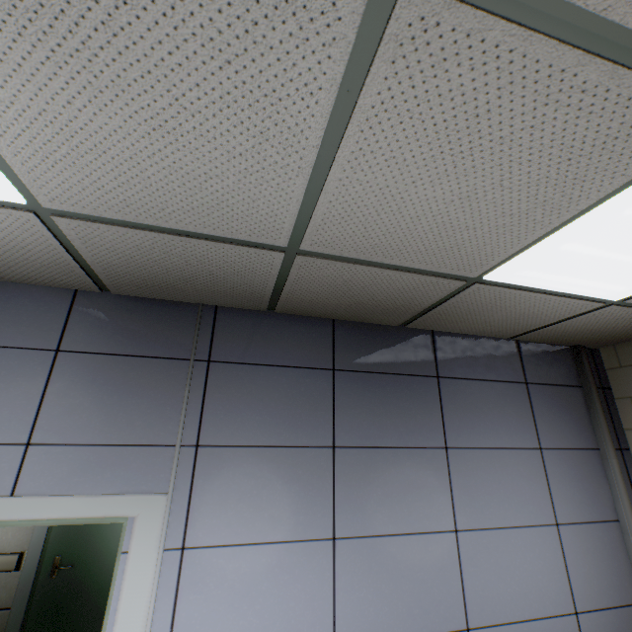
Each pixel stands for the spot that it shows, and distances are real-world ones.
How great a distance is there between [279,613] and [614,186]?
7.78ft

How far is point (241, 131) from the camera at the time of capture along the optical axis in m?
0.89

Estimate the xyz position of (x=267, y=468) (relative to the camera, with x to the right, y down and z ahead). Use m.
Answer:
(-0.29, 0.89, 1.85)

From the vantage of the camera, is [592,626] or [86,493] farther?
[592,626]

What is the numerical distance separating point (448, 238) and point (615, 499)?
2.60 meters

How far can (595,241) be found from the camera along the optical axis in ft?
4.41

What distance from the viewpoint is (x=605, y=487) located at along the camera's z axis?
2.41 meters

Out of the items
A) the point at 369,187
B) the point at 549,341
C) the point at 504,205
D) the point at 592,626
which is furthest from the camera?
the point at 549,341

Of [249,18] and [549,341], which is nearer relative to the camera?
[249,18]

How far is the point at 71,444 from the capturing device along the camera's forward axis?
64.9 inches

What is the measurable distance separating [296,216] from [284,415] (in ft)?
4.13

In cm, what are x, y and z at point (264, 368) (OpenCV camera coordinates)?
(-33, 34, 204)

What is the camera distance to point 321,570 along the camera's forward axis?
175 cm

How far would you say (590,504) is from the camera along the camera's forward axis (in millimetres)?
2320

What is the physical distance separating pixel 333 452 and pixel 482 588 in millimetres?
1218

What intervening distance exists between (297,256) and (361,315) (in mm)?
869

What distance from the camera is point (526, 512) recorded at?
2.17 m

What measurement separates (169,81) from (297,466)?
1872mm

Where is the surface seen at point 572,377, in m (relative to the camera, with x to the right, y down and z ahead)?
(2.18, 0.53, 2.69)

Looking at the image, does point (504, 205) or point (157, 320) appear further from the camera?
point (157, 320)

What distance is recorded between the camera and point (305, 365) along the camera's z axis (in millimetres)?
2119

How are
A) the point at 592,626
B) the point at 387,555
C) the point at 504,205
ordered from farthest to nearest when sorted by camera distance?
1. the point at 592,626
2. the point at 387,555
3. the point at 504,205

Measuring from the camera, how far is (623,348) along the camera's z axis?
2.70 meters
